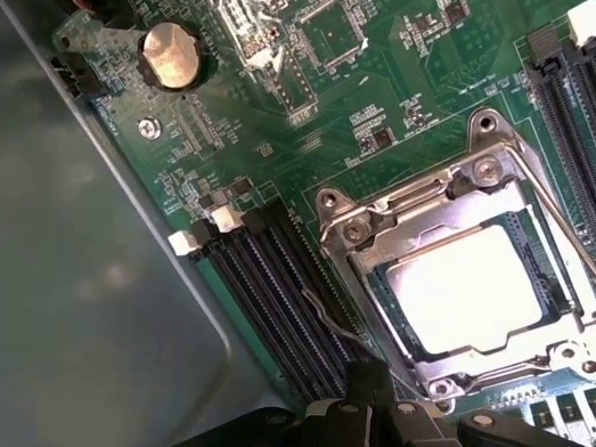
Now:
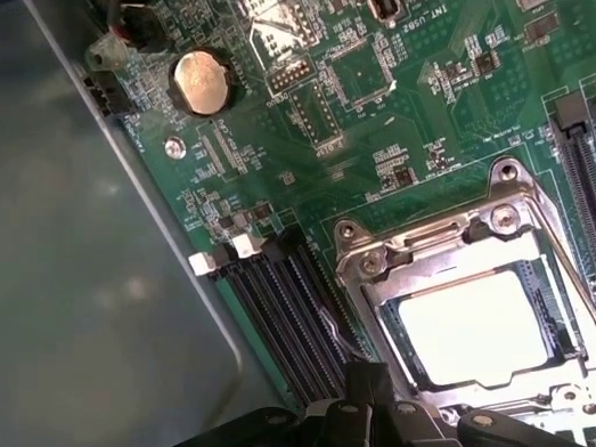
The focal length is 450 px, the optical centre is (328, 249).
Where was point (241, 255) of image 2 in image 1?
[221, 230]
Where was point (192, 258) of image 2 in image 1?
[171, 237]
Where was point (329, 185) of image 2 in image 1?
[308, 153]
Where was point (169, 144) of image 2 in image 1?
[142, 124]
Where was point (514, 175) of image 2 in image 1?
[493, 126]
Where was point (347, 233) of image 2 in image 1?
[329, 202]
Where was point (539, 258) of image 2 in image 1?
[525, 209]
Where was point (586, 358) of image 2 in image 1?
[581, 313]
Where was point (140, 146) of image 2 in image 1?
[114, 129]
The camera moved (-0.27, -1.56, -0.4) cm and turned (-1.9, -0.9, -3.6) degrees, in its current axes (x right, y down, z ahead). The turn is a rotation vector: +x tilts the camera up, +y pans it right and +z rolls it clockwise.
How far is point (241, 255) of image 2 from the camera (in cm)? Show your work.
Same point in image 1: (221, 230)
Lens distortion: small
Without the rotation = (221, 230) rotated by (1.9, 0.9, 3.6) degrees = (230, 209)
Disparity in y = 209 - 255 = -46 px
Pixels from centre = 209 - 249 = -40 px
Depth = (focal length * move down - pixels from centre * move ahead) / disparity = (450 * (-1.56) - (-40) * (-0.4)) / (-46) = (-702 - 16) / (-46) = -718 / (-46) = 15.6 cm
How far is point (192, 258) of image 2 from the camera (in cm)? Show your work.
Same point in image 1: (171, 237)
Lens distortion: small
Without the rotation = (171, 237) rotated by (1.9, 0.9, 3.6) degrees = (180, 213)
Disparity in y = 213 - 258 = -45 px
Pixels from centre = 213 - 249 = -36 px
Depth = (focal length * move down - pixels from centre * move ahead) / disparity = (450 * (-1.56) - (-36) * (-0.4)) / (-45) = (-702 - 14.4) / (-45) = -716.4 / (-45) = 15.9 cm
